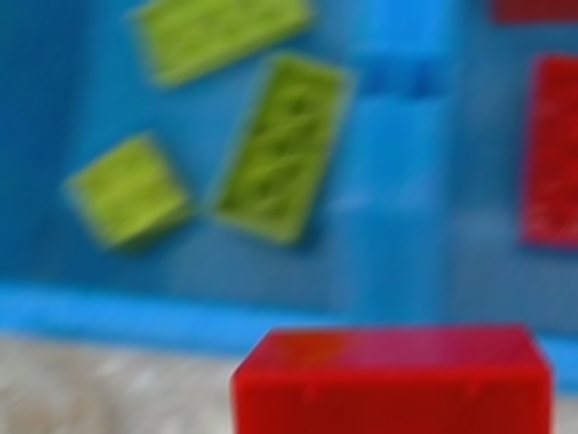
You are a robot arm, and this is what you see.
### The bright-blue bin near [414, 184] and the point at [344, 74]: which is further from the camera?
point at [344, 74]

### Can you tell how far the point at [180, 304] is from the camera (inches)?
8.6

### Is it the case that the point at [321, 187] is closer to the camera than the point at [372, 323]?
no

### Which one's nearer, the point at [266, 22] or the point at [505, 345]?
point at [505, 345]

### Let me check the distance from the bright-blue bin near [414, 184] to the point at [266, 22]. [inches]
5.9

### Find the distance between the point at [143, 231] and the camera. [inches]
10.4

